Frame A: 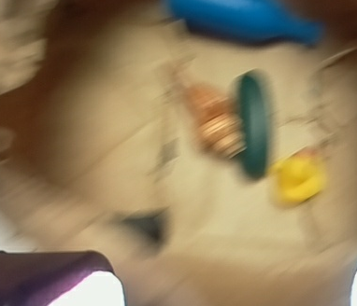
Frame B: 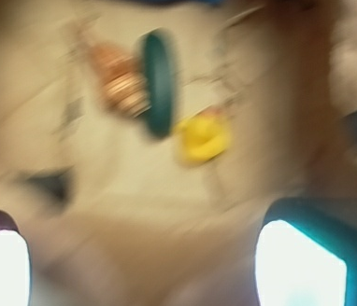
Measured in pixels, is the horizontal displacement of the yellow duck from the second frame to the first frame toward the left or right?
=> right
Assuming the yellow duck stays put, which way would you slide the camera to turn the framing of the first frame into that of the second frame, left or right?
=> right
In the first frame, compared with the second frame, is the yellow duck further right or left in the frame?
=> right
